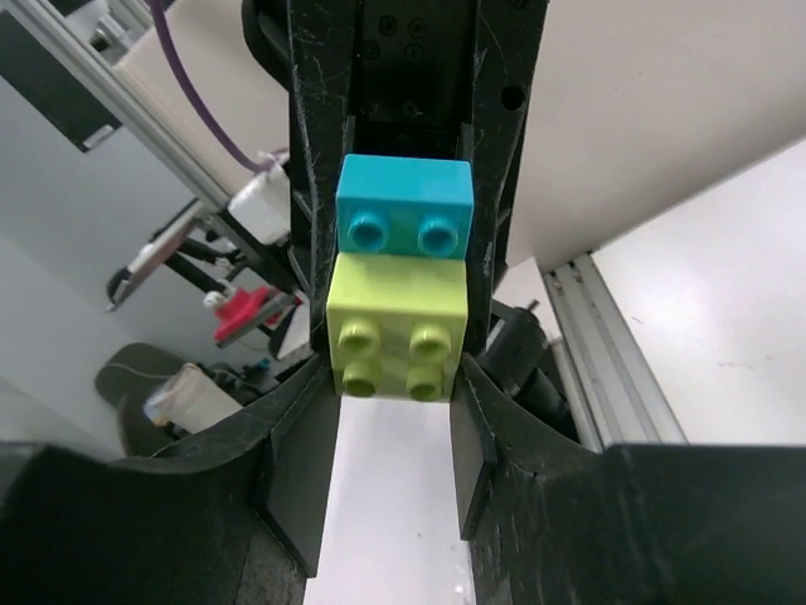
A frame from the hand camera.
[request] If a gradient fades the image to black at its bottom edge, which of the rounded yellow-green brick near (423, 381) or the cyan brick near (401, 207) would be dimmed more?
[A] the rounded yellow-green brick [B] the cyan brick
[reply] [A]
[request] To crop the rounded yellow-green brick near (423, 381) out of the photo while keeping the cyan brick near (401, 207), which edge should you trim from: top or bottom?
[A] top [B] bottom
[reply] [B]
